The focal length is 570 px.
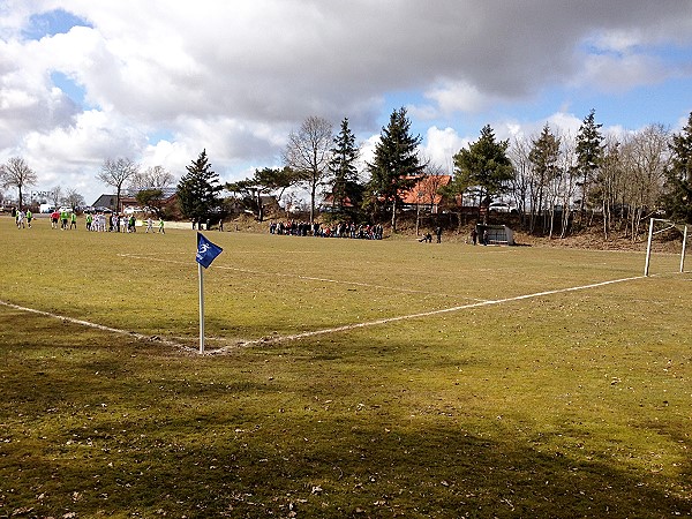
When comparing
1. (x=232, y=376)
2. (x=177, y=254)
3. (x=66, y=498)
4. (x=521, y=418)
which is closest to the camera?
(x=66, y=498)

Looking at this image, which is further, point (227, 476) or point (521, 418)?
point (521, 418)

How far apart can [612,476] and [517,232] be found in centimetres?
7197

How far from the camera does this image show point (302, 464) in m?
4.81

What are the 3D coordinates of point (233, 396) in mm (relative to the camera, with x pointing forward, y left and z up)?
(6648, 1309, -1591)

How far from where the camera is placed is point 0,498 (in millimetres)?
4070

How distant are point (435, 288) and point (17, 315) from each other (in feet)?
38.3

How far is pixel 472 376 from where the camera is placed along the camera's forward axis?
797cm

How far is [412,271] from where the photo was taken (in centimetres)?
2423

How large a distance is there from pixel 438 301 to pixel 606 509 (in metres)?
11.2

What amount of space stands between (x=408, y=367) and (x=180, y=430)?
3849 mm

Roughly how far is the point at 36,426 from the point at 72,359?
2668 mm

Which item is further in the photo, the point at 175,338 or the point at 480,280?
the point at 480,280

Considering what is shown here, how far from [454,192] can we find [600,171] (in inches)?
679

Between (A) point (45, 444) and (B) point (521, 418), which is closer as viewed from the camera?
(A) point (45, 444)

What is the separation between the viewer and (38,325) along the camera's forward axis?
10148mm

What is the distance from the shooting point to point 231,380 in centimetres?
732

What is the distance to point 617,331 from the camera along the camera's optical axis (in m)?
11.8

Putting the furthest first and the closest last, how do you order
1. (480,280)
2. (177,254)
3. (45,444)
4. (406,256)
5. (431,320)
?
(406,256) → (177,254) → (480,280) → (431,320) → (45,444)

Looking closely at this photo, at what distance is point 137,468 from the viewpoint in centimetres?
462

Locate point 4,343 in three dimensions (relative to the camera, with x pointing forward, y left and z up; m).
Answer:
(8.74, 5.24, -1.28)

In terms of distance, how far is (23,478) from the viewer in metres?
4.39

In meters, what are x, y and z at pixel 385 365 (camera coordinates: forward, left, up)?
(8.48, -0.59, -1.57)
